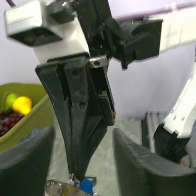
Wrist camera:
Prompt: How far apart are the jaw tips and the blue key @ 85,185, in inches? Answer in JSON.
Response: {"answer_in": 3}

